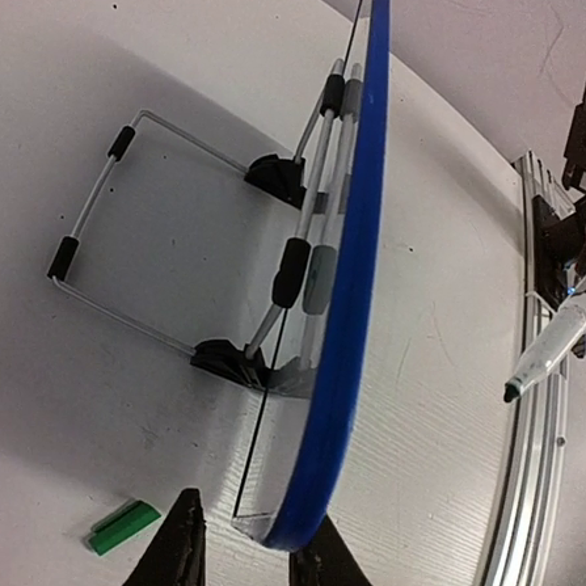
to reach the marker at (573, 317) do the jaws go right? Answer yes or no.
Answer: yes
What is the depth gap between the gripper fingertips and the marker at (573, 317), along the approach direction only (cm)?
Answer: 1.3cm
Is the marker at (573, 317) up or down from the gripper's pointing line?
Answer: up
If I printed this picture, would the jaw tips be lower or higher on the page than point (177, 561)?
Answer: higher
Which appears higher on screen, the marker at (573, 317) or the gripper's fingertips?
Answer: the marker at (573, 317)
